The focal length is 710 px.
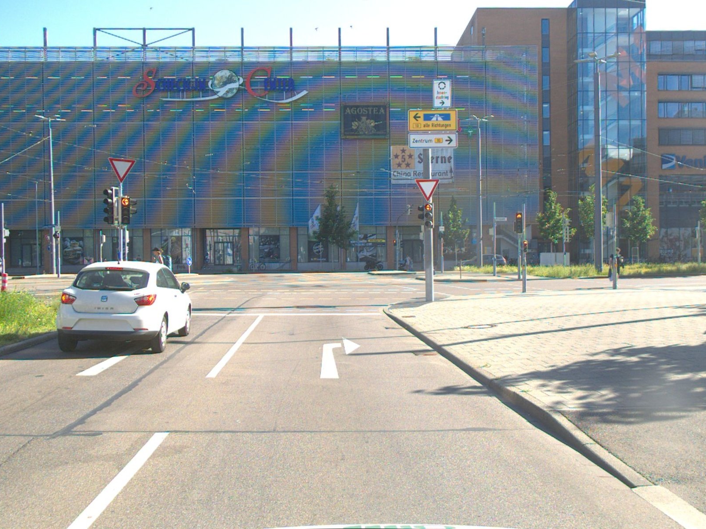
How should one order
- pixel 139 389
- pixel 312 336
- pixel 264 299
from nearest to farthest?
pixel 139 389 < pixel 312 336 < pixel 264 299

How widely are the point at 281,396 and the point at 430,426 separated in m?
2.18

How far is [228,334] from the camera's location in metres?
14.7

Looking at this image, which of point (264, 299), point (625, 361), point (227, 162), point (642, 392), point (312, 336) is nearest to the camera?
point (642, 392)

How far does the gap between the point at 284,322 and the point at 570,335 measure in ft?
23.9

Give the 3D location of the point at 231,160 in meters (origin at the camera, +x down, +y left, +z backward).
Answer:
(-10.85, 13.30, -78.13)

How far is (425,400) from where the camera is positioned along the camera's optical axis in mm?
8132

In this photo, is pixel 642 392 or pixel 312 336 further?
pixel 312 336

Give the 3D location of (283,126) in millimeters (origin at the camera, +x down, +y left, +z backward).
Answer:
(-14484, 7629, -78210)

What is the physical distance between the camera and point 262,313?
66.0ft

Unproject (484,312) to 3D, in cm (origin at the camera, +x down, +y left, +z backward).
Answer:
(119, -340, -1833)

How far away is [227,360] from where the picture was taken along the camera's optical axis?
11077mm

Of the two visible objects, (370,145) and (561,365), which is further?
(370,145)

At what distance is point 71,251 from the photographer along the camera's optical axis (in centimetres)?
7845

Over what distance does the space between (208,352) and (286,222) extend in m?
66.7

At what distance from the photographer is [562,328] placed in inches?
546

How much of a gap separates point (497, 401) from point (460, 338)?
530 cm

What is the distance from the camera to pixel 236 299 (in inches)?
1013

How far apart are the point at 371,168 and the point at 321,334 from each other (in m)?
64.8

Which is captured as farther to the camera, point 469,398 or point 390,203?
point 390,203

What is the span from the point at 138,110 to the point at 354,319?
6627 centimetres

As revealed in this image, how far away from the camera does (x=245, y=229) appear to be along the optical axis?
78791 millimetres

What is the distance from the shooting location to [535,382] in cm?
869
